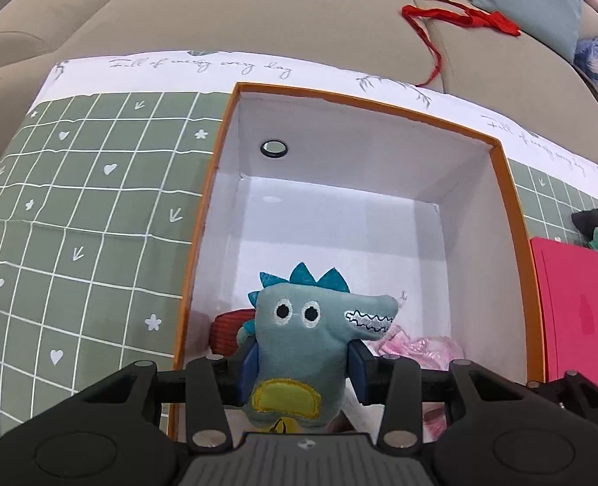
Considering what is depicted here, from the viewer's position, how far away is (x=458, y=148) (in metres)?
0.241

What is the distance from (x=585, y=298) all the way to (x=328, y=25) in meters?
0.537

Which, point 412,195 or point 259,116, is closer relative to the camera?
point 259,116

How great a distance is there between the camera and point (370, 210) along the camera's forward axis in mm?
310

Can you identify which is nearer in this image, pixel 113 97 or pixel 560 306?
pixel 560 306

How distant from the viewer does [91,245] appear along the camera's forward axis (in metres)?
0.260

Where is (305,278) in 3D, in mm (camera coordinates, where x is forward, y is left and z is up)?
(155, -3, -17)

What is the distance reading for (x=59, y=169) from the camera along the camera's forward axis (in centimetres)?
28.8

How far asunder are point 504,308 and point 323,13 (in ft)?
1.821

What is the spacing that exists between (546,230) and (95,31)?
0.819 m

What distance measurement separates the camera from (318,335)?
0.442 feet

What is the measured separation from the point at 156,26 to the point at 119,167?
0.331 metres

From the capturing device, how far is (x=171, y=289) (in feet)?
0.838

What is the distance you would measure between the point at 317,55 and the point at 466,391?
1.581 ft

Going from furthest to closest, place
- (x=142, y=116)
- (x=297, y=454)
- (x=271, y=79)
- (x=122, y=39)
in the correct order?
(x=122, y=39) > (x=271, y=79) > (x=142, y=116) > (x=297, y=454)

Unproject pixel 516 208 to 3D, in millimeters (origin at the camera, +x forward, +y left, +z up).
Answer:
(201, -160, 29)

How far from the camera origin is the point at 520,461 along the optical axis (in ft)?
0.133

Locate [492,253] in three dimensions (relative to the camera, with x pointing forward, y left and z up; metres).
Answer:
(0.227, -0.154, -0.006)

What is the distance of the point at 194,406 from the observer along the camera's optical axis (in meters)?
0.070

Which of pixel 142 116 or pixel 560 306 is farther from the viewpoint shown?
pixel 142 116

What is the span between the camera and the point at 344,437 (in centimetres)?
5.8

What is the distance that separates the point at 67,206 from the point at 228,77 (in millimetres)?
245

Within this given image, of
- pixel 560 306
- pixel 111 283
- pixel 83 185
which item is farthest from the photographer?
pixel 83 185
